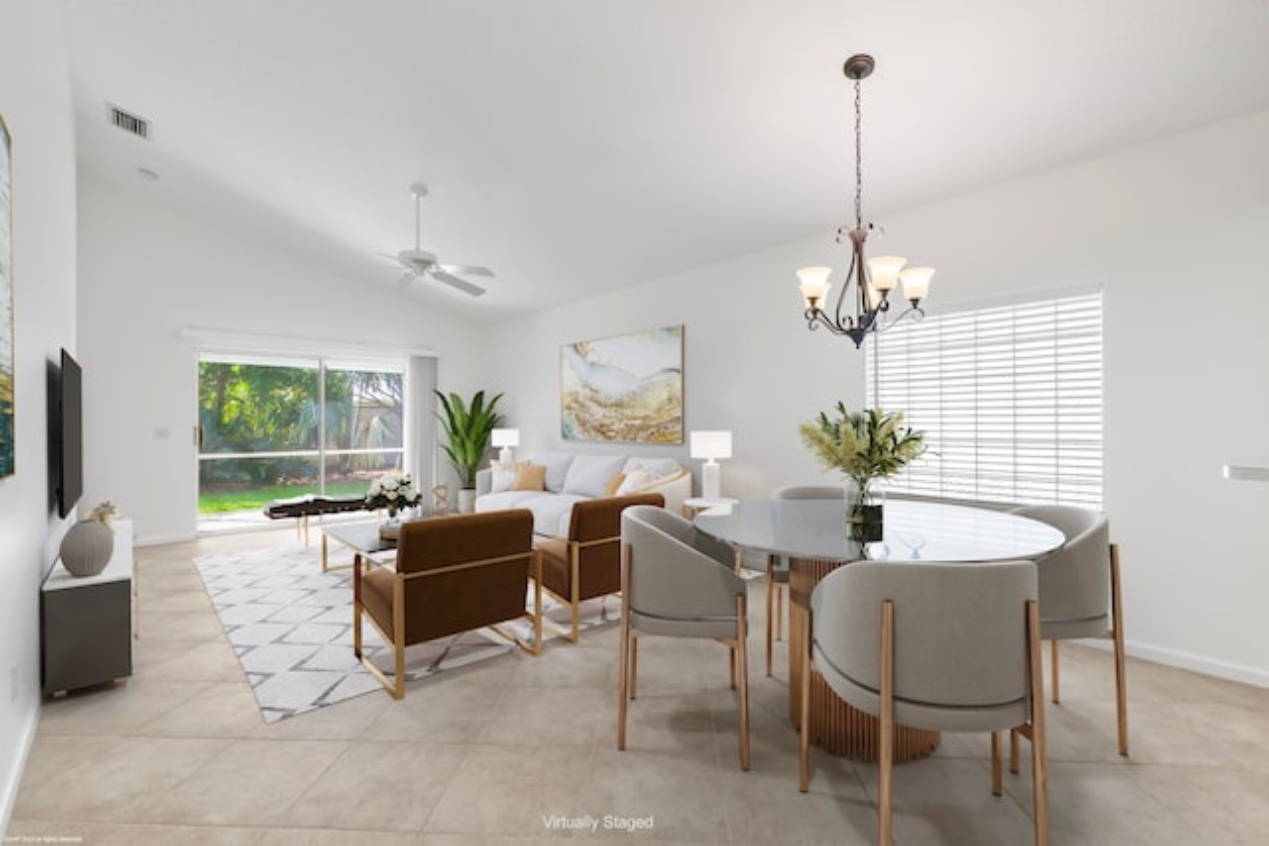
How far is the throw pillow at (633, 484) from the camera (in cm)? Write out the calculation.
Edges: (615, 494), (651, 477)
Actual size ~ 34.8 cm
Size in pixels = sqrt((651 - 615)**2 + (494 - 477)**2) = 40 px
Focal length ~ 570 px
Depth = focal length * actual size / size in pixels = 570 * 34.8 / 40 = 495.9 cm
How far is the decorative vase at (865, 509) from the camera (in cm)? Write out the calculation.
Edges: (865, 481), (865, 545)
Actual size ~ 23.0 cm
Size in pixels = 545 - 481 = 64 px
Depth = focal length * actual size / size in pixels = 570 * 23.0 / 64 = 204.8 cm
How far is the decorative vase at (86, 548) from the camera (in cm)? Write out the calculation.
Edges: (86, 518), (86, 577)
Actual size ~ 27.2 cm
Size in pixels = 577 - 518 = 59 px
Depth = focal length * actual size / size in pixels = 570 * 27.2 / 59 = 262.8 cm
